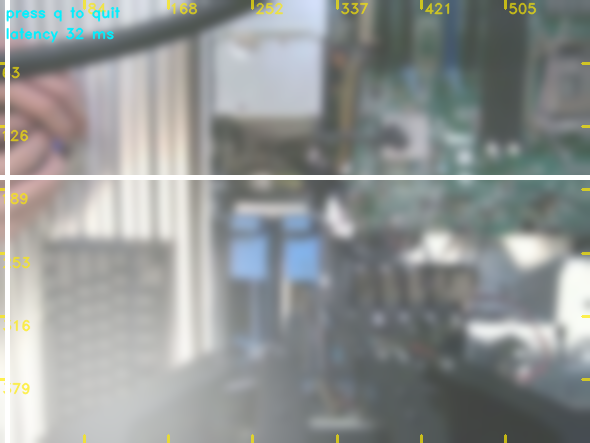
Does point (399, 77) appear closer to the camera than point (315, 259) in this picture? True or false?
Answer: False
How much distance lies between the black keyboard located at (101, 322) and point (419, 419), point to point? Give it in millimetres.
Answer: About 364 mm
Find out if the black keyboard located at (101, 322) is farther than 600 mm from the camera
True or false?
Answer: False
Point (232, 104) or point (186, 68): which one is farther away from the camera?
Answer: Point (186, 68)
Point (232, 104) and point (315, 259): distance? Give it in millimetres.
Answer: About 104 mm
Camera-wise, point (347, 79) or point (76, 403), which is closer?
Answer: Point (347, 79)
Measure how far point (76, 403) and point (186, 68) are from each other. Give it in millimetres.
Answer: About 364 mm
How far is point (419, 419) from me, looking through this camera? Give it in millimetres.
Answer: About 76 mm
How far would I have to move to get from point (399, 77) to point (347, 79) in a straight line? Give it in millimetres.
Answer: About 105 mm
